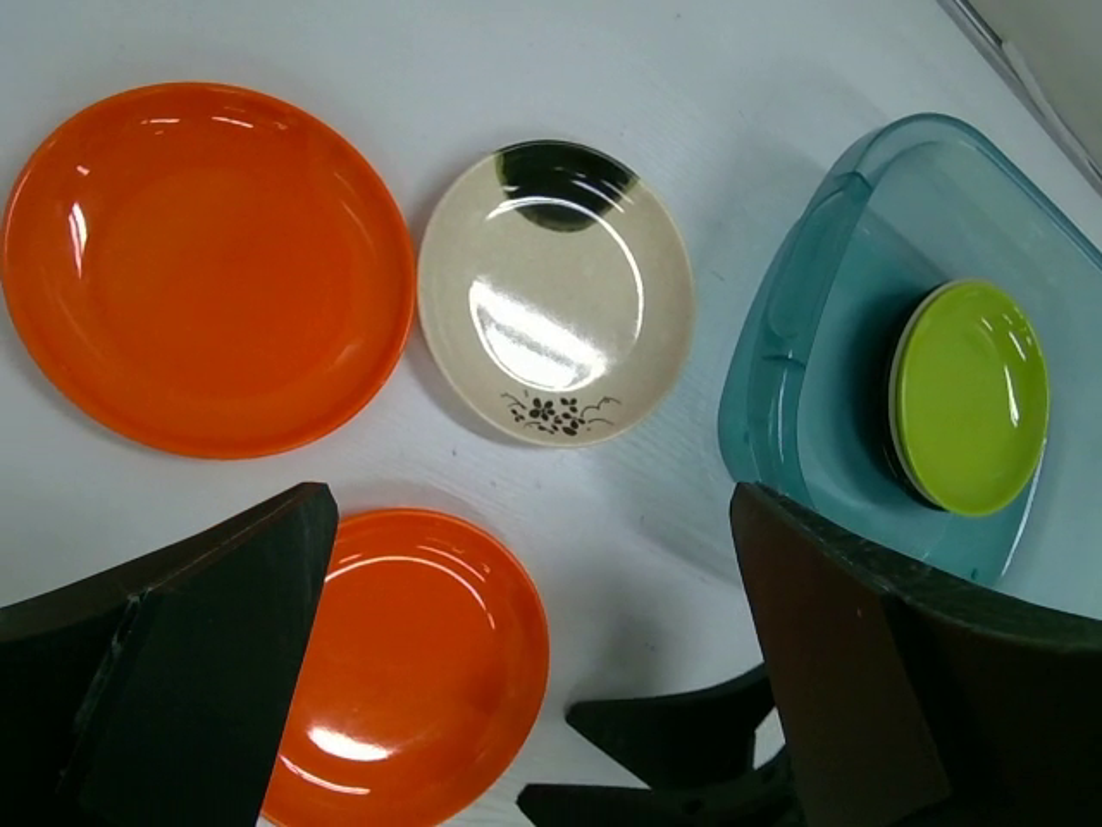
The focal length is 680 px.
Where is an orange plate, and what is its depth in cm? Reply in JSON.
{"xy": [209, 254], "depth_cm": 27.6}
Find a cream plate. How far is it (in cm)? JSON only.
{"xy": [557, 285], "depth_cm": 34.3}
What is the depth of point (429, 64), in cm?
31.8
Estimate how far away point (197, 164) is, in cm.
27.3
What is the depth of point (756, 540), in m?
0.14
